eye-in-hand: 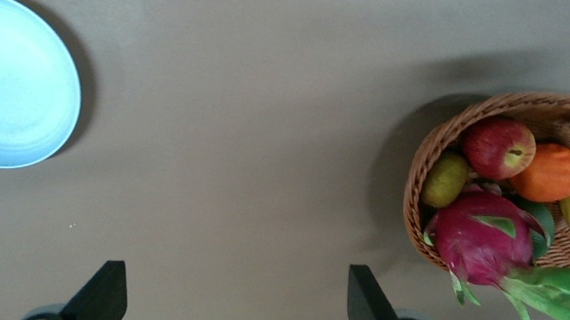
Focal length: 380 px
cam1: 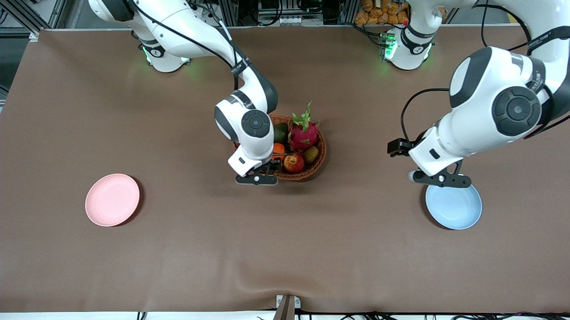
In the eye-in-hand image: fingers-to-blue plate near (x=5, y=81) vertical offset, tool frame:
110 mm up
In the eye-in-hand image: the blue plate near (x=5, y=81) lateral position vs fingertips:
287 mm to the left
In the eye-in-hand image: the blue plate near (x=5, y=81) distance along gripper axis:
280 mm
